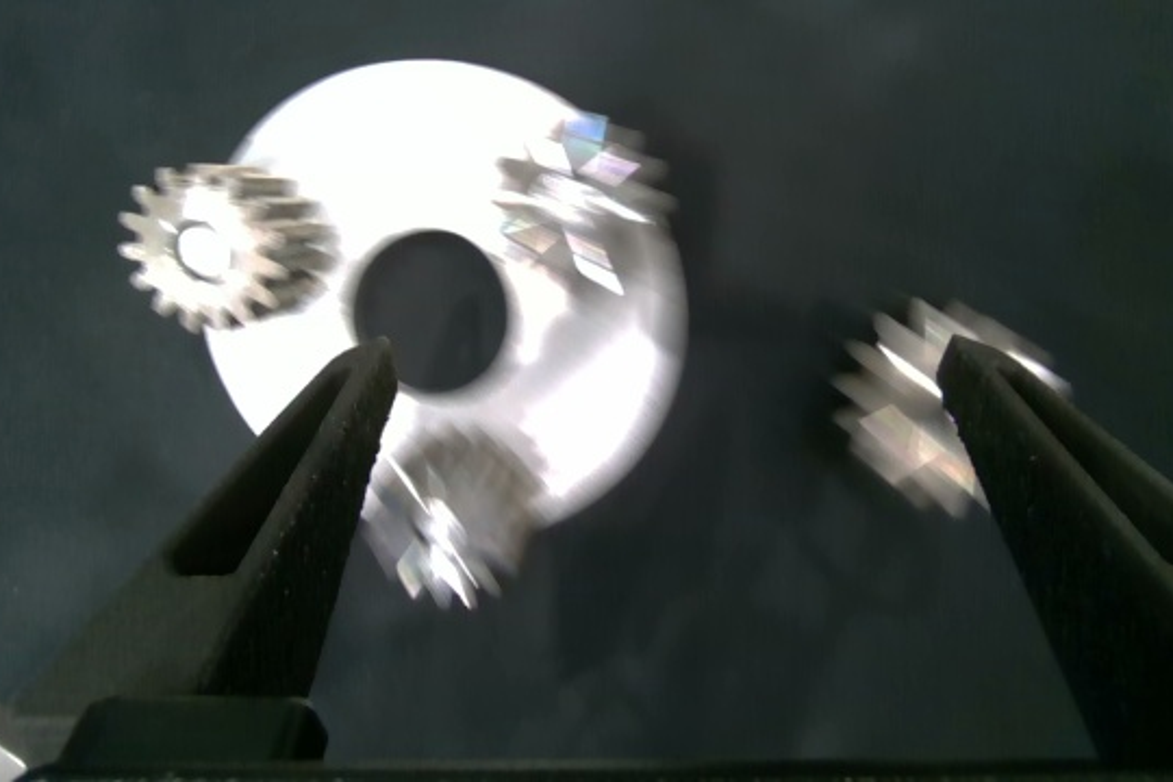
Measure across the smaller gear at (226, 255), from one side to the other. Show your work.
Actual size ≈ 3.9 cm
Edge pixels: (214, 167), (236, 324)
Size in the image = √((236 - 214)² + (324 - 167)²) = 159 px
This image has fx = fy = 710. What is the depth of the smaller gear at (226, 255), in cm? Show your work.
Distance from the camera = focal length × actual size / size in the image = 710 × 3.9 / 159 = 17.4 cm
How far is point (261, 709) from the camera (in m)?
0.060
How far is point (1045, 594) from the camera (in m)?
0.094
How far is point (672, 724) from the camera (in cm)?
24.6
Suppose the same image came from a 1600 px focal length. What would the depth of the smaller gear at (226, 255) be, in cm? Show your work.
Distance from the camera = focal length × actual size / size in the image = 1600 × 3.9 / 159 = 39.2 cm
